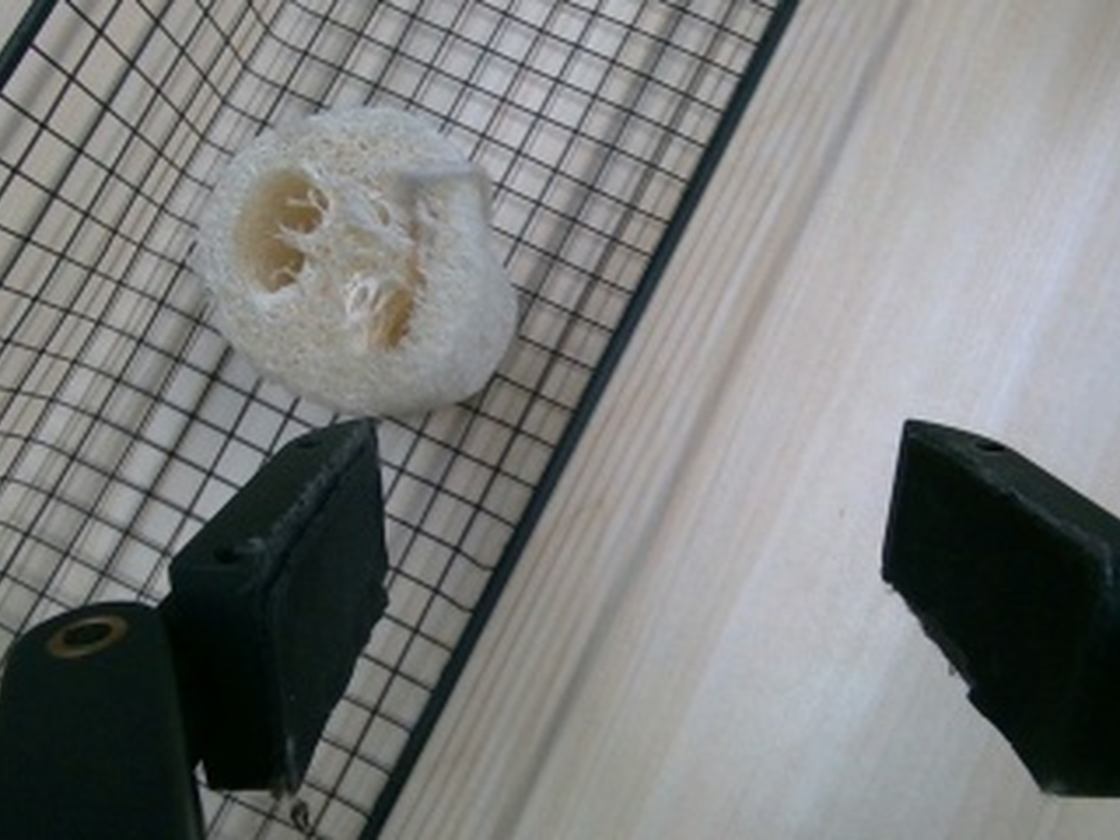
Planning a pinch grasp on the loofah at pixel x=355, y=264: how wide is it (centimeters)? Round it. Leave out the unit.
6
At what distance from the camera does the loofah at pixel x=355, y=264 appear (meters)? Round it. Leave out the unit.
0.15
